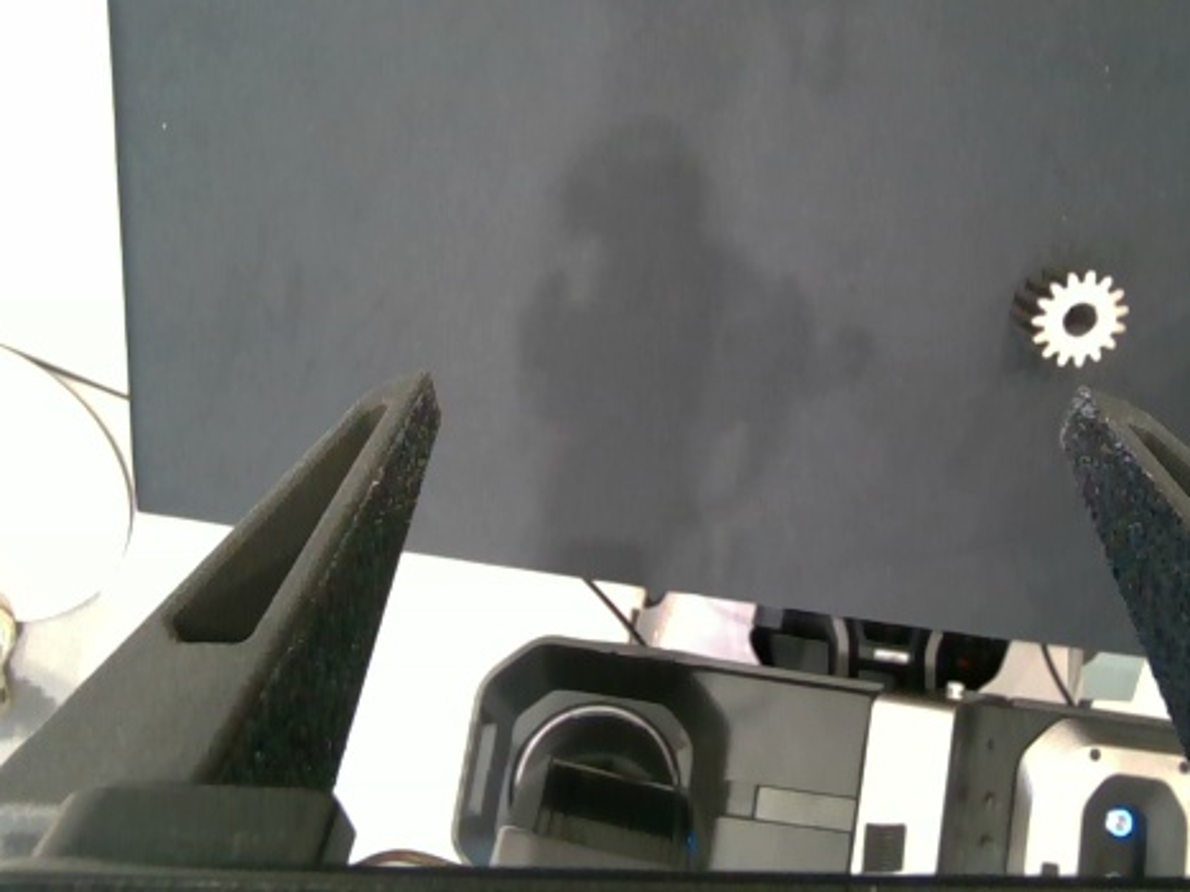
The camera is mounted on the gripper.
### What's the small gear @ (x=1071, y=309)'s width in centimeters? Return JSON.
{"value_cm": 4.4}

